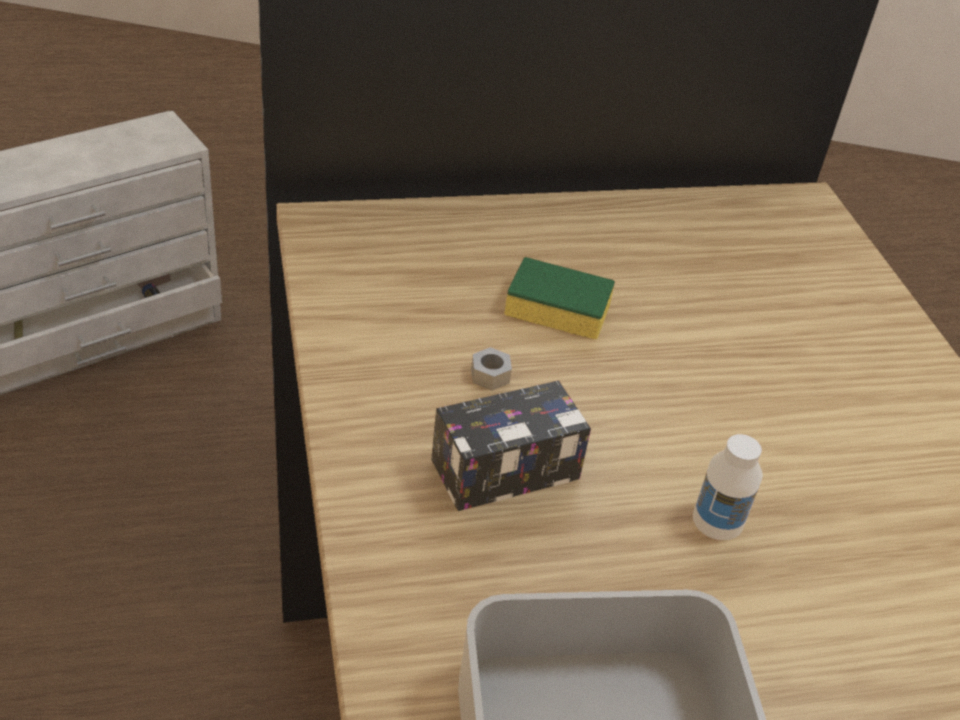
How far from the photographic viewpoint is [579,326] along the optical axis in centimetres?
122.8

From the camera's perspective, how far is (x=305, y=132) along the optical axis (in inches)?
53.41

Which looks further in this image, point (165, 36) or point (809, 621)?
point (165, 36)

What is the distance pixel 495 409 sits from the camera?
3.409 ft

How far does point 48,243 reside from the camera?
2.190m

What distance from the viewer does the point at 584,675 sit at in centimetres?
91.6

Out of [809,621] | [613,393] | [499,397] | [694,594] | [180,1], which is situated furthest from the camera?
[180,1]

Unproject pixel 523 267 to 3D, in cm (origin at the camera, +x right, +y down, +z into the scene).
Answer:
(4.8, -10.3, 126.2)

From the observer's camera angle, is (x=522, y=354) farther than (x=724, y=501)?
Yes

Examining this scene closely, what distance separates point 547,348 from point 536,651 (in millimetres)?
388

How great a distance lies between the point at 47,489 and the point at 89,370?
33.8cm

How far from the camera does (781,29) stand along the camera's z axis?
139.5 cm

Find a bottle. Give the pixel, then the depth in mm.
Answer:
(729, 489), 996 mm

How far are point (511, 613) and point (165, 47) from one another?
304.8 centimetres

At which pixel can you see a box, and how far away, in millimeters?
(509, 444), 1008 millimeters

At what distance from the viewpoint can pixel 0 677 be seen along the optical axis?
6.153ft

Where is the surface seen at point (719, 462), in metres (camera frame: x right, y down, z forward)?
(0.212, 0.091, 1.002)

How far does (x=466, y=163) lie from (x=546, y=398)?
0.478 metres

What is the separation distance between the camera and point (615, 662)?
3.046ft
